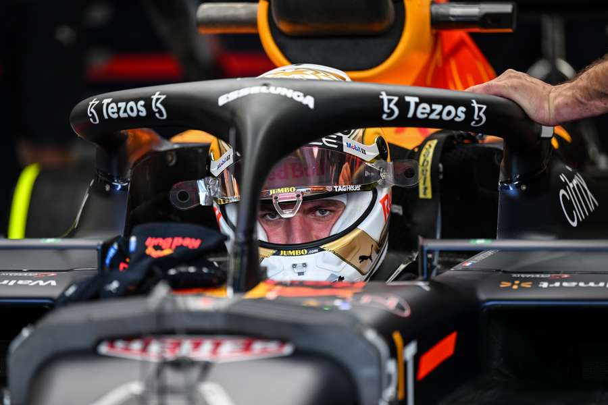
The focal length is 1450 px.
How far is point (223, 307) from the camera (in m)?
1.367
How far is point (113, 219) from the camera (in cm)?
212.5
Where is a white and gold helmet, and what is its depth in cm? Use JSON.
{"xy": [315, 200], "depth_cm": 189.4}
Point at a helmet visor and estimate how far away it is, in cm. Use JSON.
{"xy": [305, 175], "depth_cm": 186.4}
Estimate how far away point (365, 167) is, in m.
1.915
